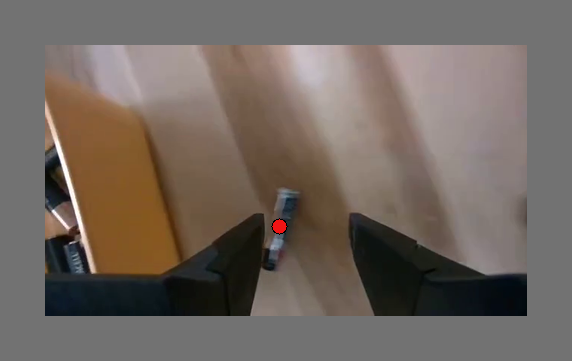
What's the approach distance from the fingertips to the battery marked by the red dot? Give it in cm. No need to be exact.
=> Ignoring sideways offset, the battery marked by the red dot is ahead of the fingertips along the approach axis by 2 cm.
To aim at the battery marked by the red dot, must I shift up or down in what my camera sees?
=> To aim directly at the battery marked by the red dot, the end effector must shift, in its own camera frame, down.
